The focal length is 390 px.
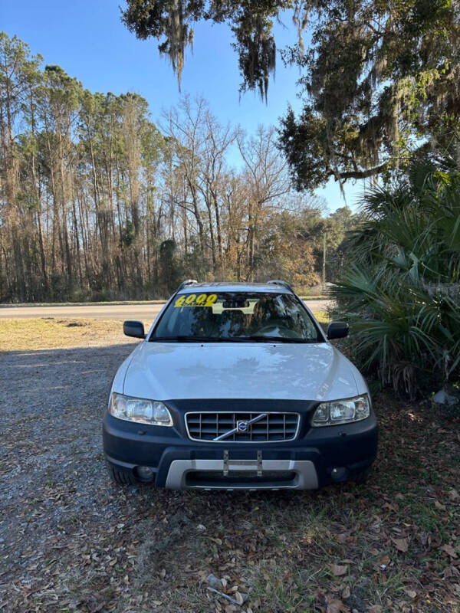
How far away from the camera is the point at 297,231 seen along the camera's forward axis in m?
31.9

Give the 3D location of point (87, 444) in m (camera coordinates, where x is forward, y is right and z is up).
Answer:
(3.83, -1.39, -1.34)

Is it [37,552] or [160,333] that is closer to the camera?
[37,552]

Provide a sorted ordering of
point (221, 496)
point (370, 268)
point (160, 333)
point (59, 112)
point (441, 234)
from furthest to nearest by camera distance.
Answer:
1. point (59, 112)
2. point (370, 268)
3. point (441, 234)
4. point (160, 333)
5. point (221, 496)

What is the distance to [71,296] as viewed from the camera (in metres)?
31.3

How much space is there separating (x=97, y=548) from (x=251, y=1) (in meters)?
9.94

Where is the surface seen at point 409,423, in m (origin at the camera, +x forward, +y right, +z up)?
(4.17, 1.90, -1.24)

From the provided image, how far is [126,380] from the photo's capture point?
9.18 ft

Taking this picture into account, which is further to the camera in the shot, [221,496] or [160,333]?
[160,333]

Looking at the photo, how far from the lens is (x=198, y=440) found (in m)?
2.40

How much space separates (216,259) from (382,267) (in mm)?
27015

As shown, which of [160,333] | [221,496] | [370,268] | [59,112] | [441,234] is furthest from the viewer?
[59,112]

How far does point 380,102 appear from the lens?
901 centimetres

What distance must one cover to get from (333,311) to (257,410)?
441 centimetres

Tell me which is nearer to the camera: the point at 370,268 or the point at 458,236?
the point at 458,236

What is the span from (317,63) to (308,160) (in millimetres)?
2517

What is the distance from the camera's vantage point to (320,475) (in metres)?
2.41

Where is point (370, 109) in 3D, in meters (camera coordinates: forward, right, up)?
(9.34, 3.35, 4.68)

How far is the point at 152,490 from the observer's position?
2953 millimetres

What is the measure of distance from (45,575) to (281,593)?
1287 millimetres

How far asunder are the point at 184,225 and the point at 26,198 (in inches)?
483

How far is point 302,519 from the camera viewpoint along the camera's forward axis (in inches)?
102

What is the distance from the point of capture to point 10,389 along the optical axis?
590 cm
